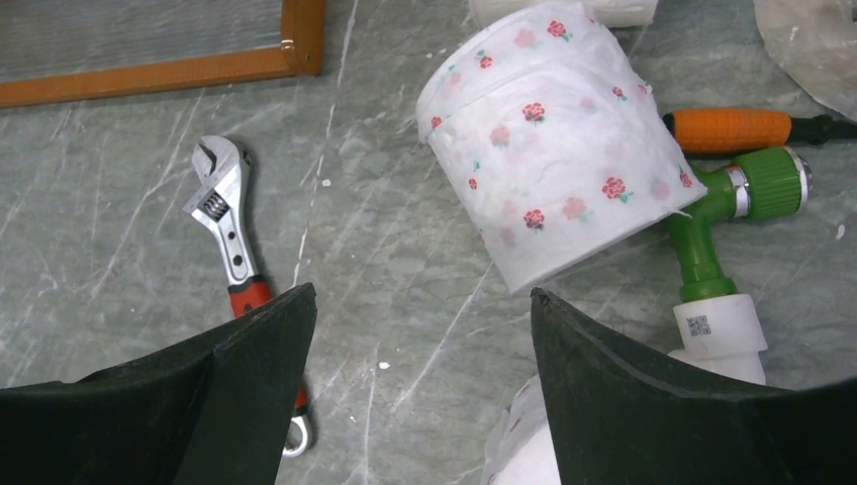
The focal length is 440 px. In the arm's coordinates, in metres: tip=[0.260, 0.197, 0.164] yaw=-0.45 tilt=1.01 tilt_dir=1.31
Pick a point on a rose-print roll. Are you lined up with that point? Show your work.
Rose-print roll: pixel (543, 130)
Going straight down, the gripper lands at: (494, 292)
Gap right in the image: about 0.040 m
Gap up in the image: about 0.071 m
Image right, in the arm's axes = (cos(yaw), sin(yaw)) = (cos(-0.45), sin(-0.45)) = (0.900, -0.435)
Image up, in the arm's axes = (-sin(yaw), cos(yaw)) = (0.435, 0.900)
Move = gap right * image right + gap up * image up = 0.040 * (0.900, -0.435) + 0.071 * (0.435, 0.900) = (0.067, 0.046) m
New position = tip + move = (0.260, 0.197) + (0.067, 0.046) = (0.327, 0.243) m
Length of the move = sqrt(0.067^2 + 0.046^2) = 0.081 m
Lined up (within 0.02 m)? 0.081 >= 0.02, so no
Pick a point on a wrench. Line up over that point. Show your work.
Wrench: pixel (221, 159)
Going straight down, the gripper lands at: (494, 292)
Gap right in the image: about -0.210 m
Gap up in the image: about 0.104 m
Image right, in the arm's axes = (cos(yaw), sin(yaw)) = (cos(-0.45), sin(-0.45)) = (0.900, -0.435)
Image up, in the arm's axes = (-sin(yaw), cos(yaw)) = (0.435, 0.900)
Move = gap right * image right + gap up * image up = -0.210 * (0.900, -0.435) + 0.104 * (0.435, 0.900) = (-0.144, 0.185) m
New position = tip + move = (0.260, 0.197) + (-0.144, 0.185) = (0.116, 0.382) m
Length of the move = sqrt((-0.144)^2 + 0.185^2) = 0.234 m
Lined up to begin with (within 0.02 m)? 0.234 >= 0.02, so no
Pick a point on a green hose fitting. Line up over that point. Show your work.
Green hose fitting: pixel (760, 187)
Going straight down, the gripper lands at: (494, 292)
Gap right in the image: about 0.149 m
Gap up in the image: about 0.055 m
Image right, in the arm's axes = (cos(yaw), sin(yaw)) = (cos(-0.45), sin(-0.45)) = (0.900, -0.435)
Image up, in the arm's axes = (-sin(yaw), cos(yaw)) = (0.435, 0.900)
Move = gap right * image right + gap up * image up = 0.149 * (0.900, -0.435) + 0.055 * (0.435, 0.900) = (0.158, -0.015) m
New position = tip + move = (0.260, 0.197) + (0.158, -0.015) = (0.418, 0.182) m
Length of the move = sqrt(0.158^2 + (-0.015)^2) = 0.159 m
Lined up to begin with (within 0.02 m)? 0.159 >= 0.02, so no
